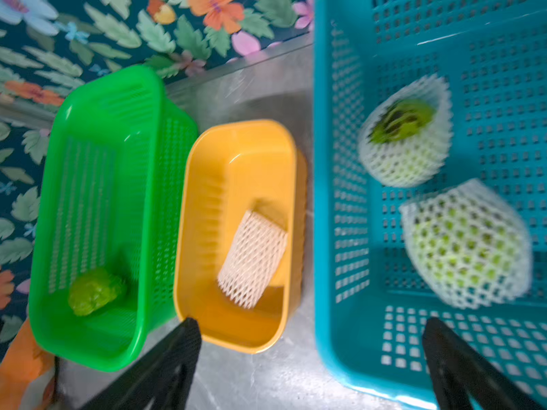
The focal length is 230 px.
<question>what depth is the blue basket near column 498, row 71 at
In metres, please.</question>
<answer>~0.207 metres</answer>
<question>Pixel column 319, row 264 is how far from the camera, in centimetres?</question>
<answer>~18.5 centimetres</answer>
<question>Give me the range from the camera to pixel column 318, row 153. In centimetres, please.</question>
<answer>~19.5 centimetres</answer>
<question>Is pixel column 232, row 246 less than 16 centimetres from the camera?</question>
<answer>no</answer>
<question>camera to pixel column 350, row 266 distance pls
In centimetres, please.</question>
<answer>~21.4 centimetres</answer>
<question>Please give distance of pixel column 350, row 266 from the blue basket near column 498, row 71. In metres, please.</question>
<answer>~0.246 metres</answer>
